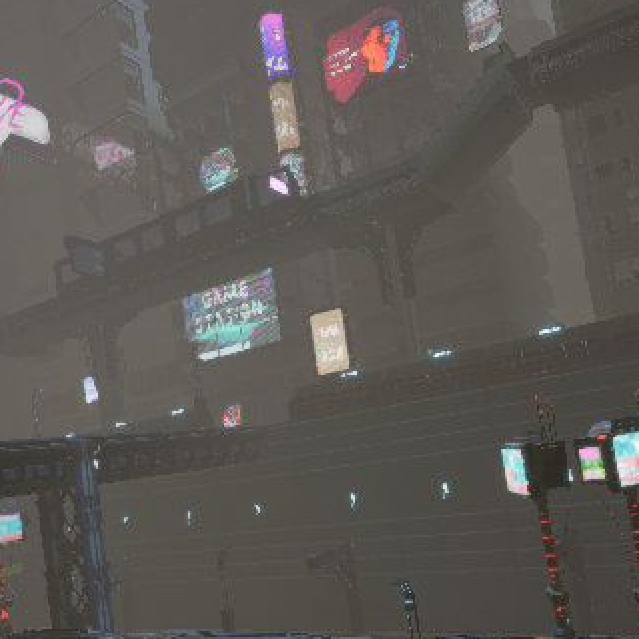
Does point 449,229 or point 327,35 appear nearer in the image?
point 449,229

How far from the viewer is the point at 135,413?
65578mm

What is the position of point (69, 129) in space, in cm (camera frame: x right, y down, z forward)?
(-2709, -2006, 7483)

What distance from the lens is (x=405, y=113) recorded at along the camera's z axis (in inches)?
1895

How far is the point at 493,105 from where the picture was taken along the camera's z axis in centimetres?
3360

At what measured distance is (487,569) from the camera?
2979 cm

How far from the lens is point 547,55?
31.8m

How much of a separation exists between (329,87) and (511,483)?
3763 centimetres

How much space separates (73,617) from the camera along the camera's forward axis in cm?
2611

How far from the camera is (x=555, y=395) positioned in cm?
2915

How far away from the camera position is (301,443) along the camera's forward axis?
36.3 m

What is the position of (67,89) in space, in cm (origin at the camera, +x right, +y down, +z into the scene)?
(-2737, -2446, 7564)

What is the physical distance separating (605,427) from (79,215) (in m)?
67.0

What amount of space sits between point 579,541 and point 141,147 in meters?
59.5

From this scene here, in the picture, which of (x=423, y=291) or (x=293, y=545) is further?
(x=423, y=291)

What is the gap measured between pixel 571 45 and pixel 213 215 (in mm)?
30999

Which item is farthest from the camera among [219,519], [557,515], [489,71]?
[219,519]

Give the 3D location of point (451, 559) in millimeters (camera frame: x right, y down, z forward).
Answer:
(6715, 12227, 30766)

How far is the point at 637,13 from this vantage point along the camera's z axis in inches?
1167

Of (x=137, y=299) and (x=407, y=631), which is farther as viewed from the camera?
(x=137, y=299)

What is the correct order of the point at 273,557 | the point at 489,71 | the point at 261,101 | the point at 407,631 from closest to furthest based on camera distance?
the point at 407,631
the point at 489,71
the point at 273,557
the point at 261,101

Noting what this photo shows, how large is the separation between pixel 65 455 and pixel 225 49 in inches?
1688

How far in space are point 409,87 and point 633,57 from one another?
1959cm
